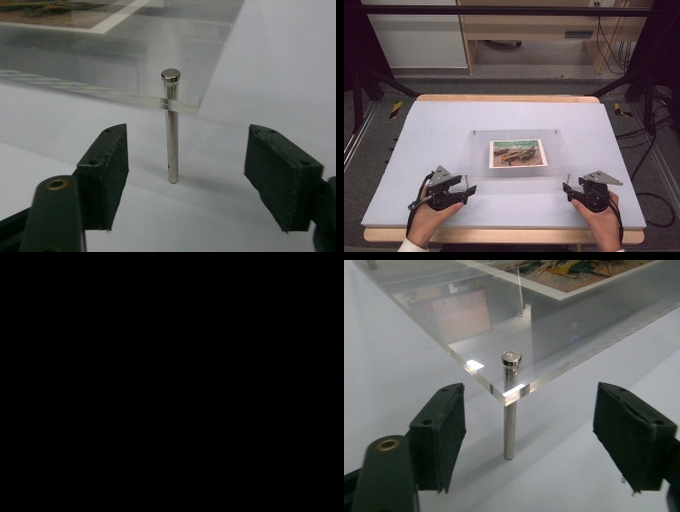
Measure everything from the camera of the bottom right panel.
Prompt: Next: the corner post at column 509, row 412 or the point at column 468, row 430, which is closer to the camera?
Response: corner post at column 509, row 412

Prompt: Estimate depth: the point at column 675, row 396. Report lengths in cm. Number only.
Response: 18.6

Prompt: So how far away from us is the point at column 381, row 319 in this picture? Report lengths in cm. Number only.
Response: 18.4

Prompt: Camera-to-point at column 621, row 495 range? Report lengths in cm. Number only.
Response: 13.1

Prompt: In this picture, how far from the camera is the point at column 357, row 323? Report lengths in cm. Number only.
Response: 17.7

